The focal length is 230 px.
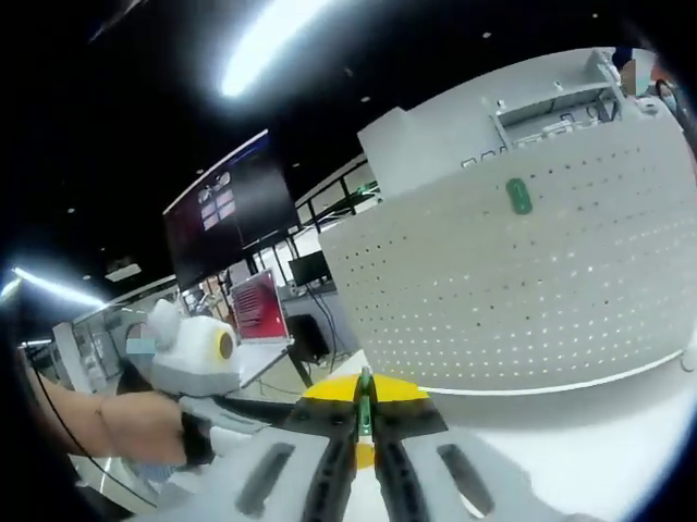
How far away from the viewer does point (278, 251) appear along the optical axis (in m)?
5.764

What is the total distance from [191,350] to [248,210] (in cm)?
58.8

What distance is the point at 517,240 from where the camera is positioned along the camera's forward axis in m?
0.239

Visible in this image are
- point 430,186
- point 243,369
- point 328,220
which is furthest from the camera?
point 328,220

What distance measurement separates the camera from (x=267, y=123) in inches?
81.55

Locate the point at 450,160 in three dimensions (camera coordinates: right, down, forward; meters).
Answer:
(1.057, -1.288, 2.417)

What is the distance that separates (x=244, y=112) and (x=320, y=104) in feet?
2.806

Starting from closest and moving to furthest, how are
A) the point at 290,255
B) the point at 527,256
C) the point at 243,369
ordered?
1. the point at 527,256
2. the point at 243,369
3. the point at 290,255

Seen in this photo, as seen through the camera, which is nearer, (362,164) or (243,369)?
(243,369)

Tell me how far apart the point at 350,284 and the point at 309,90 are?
234.1cm

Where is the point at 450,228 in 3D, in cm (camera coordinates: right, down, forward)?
(11.9, -5.2, 29.4)

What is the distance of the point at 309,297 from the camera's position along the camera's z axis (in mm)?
2563

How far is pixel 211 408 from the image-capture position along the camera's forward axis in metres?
0.109

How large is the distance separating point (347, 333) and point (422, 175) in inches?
81.19

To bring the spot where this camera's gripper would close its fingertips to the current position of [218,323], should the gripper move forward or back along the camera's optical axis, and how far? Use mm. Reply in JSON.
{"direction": "forward", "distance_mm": 27}

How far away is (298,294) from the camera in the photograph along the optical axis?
284.1cm

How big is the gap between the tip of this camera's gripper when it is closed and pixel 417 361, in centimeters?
31.5

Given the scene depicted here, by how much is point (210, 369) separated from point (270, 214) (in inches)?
21.72

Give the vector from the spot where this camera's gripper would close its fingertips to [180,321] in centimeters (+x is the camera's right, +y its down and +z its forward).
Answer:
(-15.2, -1.4, 0.6)

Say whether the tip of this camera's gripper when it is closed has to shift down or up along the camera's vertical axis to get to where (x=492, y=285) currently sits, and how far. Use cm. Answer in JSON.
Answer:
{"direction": "up", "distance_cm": 3.1}

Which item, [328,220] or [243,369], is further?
[328,220]

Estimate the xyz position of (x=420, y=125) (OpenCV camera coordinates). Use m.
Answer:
(0.746, -1.811, 2.473)

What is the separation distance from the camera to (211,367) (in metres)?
0.132

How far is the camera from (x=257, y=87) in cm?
146.4

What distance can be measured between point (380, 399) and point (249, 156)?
2.445 ft

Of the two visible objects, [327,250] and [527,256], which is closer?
[527,256]

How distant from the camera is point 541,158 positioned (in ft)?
0.612
